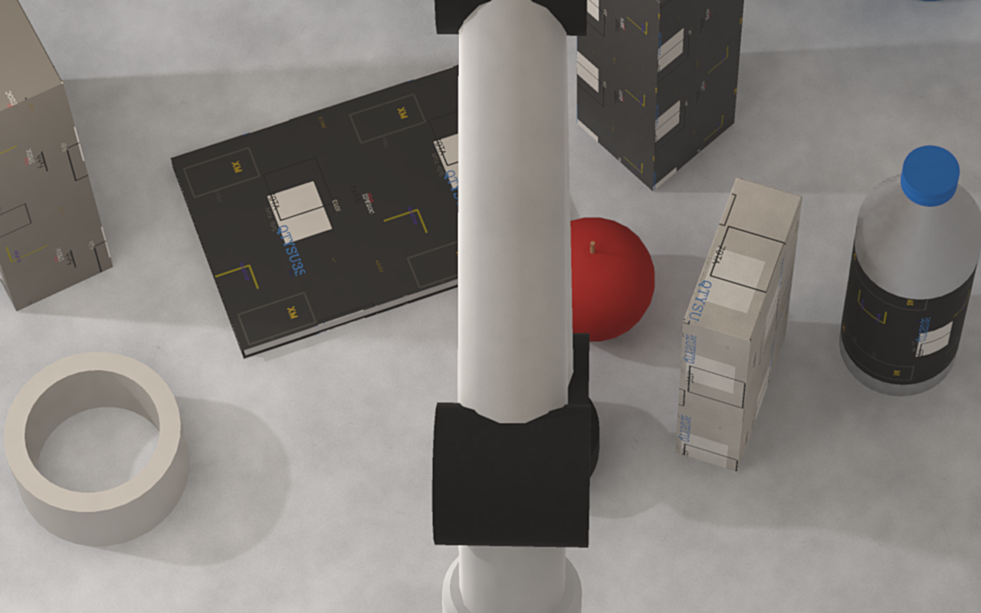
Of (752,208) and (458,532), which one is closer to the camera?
(458,532)

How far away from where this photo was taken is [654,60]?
1806 mm

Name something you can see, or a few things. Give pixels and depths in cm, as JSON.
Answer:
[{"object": "box", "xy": [736, 323], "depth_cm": 170.5}]

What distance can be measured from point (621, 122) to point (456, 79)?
4.65 inches

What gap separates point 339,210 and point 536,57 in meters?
0.697

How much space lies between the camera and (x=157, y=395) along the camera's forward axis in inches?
71.86

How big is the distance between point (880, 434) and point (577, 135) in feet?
0.865

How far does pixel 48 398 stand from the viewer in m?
1.839

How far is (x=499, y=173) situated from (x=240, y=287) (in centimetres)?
69.2

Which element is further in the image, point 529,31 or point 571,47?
point 571,47

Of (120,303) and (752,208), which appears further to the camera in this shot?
(120,303)

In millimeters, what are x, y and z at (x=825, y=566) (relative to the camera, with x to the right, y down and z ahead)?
(187, 146, 1819)

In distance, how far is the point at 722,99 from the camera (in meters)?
1.912

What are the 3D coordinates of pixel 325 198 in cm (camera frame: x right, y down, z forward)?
(-9.8, -6.4, 192.4)

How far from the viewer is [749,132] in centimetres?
195.0

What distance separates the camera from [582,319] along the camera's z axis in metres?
1.842

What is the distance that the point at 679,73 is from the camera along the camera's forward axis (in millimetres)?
1836

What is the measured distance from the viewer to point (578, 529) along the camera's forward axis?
3.947ft
